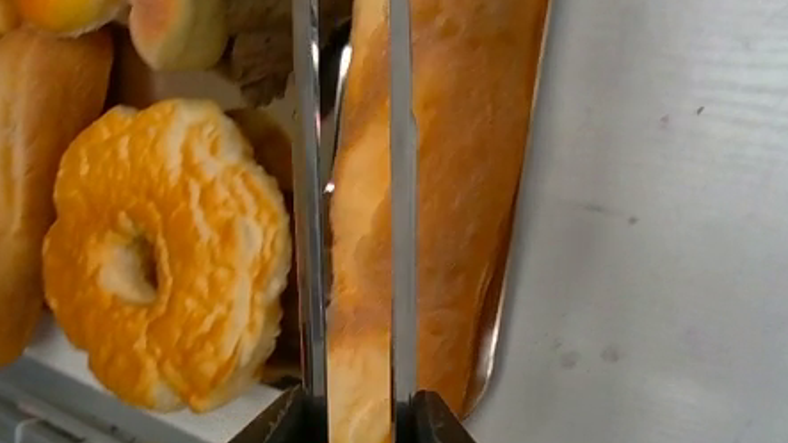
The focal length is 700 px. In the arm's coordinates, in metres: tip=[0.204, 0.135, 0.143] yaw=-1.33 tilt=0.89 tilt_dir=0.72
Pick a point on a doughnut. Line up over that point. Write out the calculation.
Doughnut: at (168, 246)
Going straight down, the gripper lands at: (549, 329)
Error right in the picture ≈ -0.154 m
Error up in the picture ≈ 0.030 m
Picture right, in the arm's axes = (cos(yaw), sin(yaw)) = (cos(-1.33), sin(-1.33)) = (0.238, -0.971)
Picture up, in the arm's axes = (-sin(yaw), cos(yaw)) = (0.971, 0.238)
Move = error right * picture right + error up * picture up = -0.154 * (0.238, -0.971) + 0.030 * (0.971, 0.238) = (-0.008, 0.157) m
Target = tip + move = (0.204, 0.135) + (-0.008, 0.157) = (0.196, 0.292) m
Length of the move = sqrt((-0.008)^2 + 0.157^2) = 0.157 m
Lined up already (within 0.02 m)? 0.157 >= 0.02, so no
